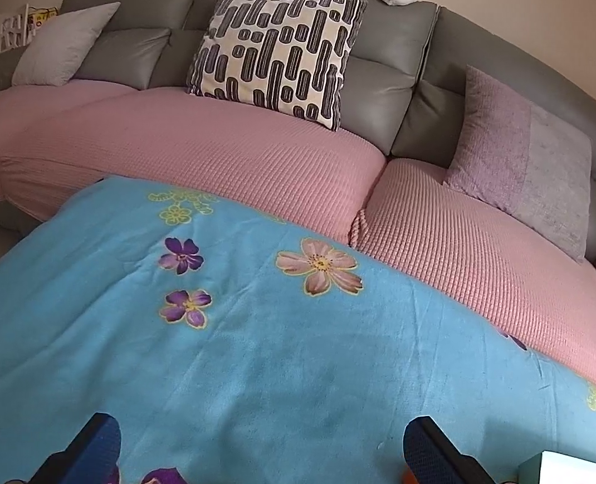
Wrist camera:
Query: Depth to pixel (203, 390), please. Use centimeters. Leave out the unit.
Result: 20.4
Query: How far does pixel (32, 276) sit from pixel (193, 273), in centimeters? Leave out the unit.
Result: 14.9
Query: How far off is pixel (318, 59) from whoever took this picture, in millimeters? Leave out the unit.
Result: 713
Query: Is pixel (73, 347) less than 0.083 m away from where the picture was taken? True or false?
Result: false
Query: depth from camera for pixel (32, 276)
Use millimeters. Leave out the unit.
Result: 231
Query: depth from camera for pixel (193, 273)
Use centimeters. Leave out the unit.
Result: 28.6
